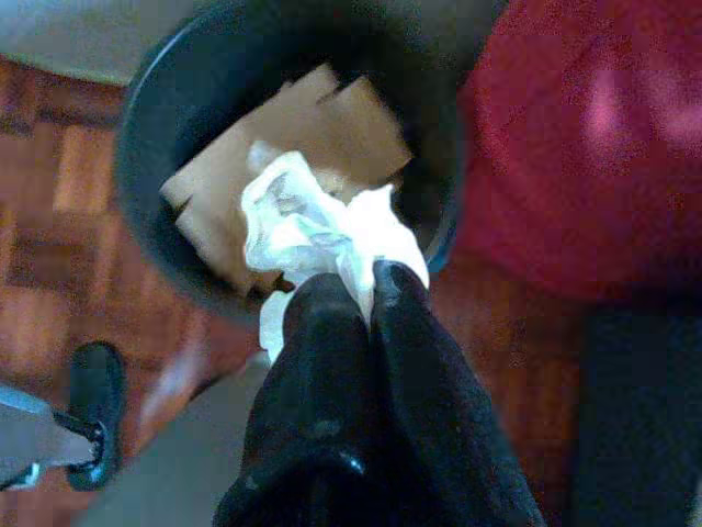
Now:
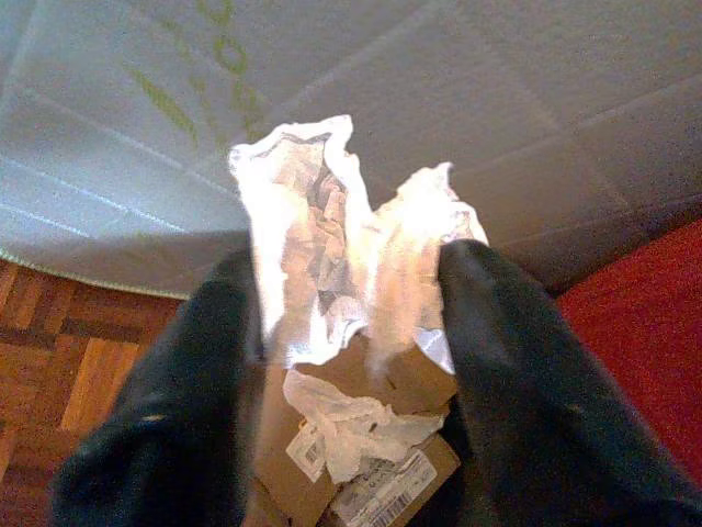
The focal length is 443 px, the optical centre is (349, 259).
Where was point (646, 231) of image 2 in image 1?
out of view
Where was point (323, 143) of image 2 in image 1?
moved
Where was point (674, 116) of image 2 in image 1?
out of view
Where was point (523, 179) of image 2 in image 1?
out of view
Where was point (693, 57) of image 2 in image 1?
out of view
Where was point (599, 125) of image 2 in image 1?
out of view
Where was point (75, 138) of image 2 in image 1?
out of view
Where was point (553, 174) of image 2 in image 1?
out of view
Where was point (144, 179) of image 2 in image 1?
out of view
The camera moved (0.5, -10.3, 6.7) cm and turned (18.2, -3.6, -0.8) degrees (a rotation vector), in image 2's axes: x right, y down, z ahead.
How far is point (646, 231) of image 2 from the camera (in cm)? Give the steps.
Same point in image 1: out of view, so can't triangulate
Estimated depth ≈ 30.4 cm
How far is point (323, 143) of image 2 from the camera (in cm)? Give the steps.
Same point in image 1: it moved, so can't triangulate
Estimated depth ≈ 9.4 cm
